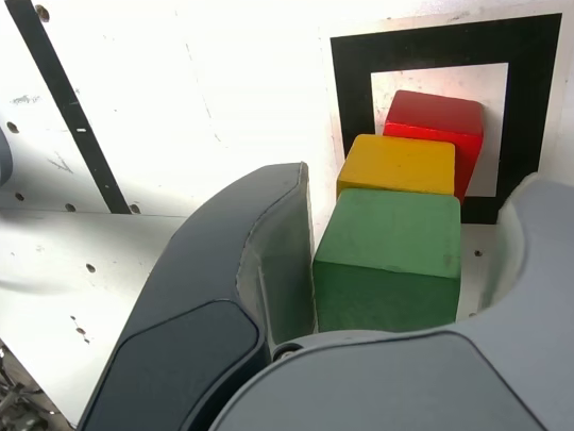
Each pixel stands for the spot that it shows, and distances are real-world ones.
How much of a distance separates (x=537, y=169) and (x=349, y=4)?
121mm

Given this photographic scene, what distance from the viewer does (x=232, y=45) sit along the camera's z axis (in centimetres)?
21.4

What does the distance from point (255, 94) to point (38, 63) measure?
146 millimetres

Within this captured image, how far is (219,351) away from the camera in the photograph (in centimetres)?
6.7

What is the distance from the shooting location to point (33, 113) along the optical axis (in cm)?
28.8

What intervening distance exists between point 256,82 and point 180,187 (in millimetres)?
99

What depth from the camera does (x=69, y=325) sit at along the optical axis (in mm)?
455

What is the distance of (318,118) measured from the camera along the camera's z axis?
0.727ft

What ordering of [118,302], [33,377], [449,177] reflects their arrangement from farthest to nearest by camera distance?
[33,377] → [118,302] → [449,177]

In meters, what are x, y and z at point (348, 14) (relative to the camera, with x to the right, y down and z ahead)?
(0.028, -0.092, 0.187)

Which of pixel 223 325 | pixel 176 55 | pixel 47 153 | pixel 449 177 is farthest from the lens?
pixel 47 153

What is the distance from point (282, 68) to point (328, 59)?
0.026 meters

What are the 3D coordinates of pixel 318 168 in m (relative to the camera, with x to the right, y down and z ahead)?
(0.018, -0.027, 0.240)

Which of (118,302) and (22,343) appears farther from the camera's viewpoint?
(22,343)

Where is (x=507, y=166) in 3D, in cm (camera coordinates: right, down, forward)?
(11.1, -2.5, 20.3)

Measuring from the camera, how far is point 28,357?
542mm

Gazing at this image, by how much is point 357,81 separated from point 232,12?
2.79 inches

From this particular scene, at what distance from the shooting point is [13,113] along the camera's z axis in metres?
0.295

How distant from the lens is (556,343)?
0.057 metres

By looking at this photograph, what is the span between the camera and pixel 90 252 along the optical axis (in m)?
0.363

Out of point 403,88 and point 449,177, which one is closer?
point 449,177

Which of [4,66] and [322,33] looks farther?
[4,66]

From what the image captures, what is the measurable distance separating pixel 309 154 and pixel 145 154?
0.376 feet
